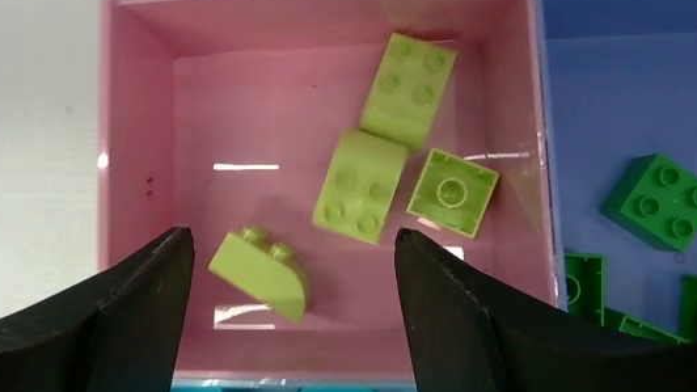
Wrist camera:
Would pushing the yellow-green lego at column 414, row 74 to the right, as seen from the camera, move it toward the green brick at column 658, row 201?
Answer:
Yes.
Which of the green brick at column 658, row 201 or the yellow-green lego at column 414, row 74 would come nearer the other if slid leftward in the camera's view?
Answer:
The green brick.
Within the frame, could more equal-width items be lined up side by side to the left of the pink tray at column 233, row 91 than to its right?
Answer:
No.
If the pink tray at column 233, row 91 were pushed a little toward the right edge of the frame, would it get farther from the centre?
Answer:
No.
